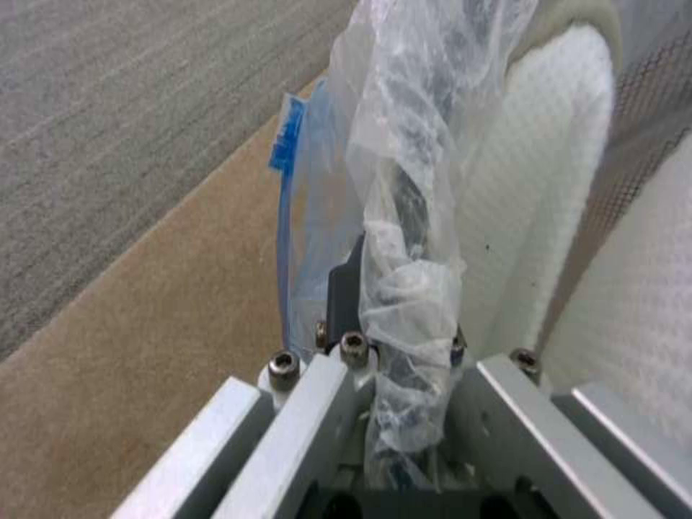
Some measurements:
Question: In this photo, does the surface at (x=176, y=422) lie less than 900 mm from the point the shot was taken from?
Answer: yep

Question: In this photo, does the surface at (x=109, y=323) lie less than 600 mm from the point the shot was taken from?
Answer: yep

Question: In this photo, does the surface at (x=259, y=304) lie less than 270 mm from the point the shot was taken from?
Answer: nope

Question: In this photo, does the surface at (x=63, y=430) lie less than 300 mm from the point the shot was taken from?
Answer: nope

